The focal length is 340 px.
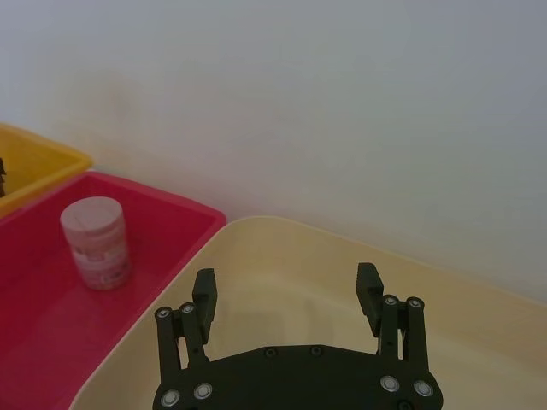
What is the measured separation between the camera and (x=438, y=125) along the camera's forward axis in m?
0.27

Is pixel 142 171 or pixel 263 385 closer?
pixel 263 385

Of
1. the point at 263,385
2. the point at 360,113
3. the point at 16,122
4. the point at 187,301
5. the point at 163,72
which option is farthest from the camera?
the point at 16,122

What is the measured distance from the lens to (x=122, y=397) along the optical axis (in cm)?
21.5

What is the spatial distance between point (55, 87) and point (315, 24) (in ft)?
1.20

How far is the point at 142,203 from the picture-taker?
352 mm

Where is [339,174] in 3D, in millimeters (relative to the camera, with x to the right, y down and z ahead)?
(65, -31, 338)

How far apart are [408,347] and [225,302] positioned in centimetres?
22.2

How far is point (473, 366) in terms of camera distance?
29.4 centimetres

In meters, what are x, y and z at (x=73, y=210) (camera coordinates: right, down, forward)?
(-0.176, 0.005, 0.291)

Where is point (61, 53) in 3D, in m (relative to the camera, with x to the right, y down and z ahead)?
(-0.262, -0.187, 0.409)

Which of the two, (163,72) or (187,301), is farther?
(163,72)

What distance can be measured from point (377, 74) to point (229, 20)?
0.14 m

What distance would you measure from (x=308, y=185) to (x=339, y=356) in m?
0.26

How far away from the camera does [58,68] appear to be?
424 millimetres

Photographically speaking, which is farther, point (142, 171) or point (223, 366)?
point (142, 171)

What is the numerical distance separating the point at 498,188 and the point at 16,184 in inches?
21.31

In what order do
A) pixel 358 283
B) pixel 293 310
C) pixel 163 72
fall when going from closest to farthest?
pixel 358 283 → pixel 293 310 → pixel 163 72

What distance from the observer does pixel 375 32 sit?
0.26m

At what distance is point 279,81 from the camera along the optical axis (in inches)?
12.43

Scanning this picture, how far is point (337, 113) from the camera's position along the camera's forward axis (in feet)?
1.01

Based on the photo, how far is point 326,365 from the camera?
0.10m

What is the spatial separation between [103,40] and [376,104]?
0.31m
